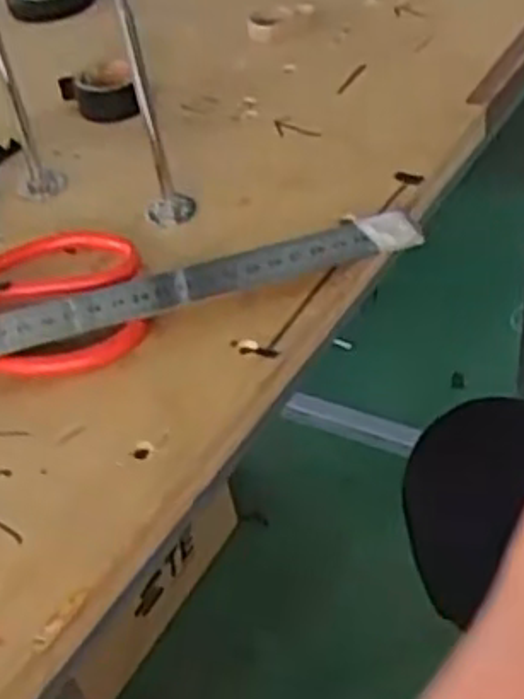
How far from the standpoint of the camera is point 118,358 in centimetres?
39.5

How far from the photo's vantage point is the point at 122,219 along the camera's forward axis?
0.482m

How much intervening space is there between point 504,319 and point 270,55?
0.932 m

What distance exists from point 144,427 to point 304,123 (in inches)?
9.01

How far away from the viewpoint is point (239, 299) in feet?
1.348

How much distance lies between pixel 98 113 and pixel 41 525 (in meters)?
0.293

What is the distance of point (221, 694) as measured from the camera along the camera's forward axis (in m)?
1.052

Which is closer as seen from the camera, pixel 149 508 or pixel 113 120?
pixel 149 508

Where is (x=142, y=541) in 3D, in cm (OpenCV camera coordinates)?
(-4.2, 6.7, 32.7)

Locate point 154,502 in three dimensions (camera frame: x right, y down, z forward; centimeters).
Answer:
(-3.9, 5.5, 33.9)

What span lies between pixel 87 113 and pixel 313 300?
215 millimetres

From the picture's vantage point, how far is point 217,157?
1.689 ft

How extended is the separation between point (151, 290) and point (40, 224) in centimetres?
9.8

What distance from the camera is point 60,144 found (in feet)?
1.793

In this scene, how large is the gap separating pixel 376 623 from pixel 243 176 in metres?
0.736

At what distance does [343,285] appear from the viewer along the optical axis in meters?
0.424

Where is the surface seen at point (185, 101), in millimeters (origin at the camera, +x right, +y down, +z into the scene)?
(-43, -137, 559)

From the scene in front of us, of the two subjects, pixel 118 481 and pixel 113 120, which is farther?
pixel 113 120

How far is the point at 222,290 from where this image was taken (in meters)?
0.416

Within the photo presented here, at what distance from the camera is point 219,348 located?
39.5 centimetres
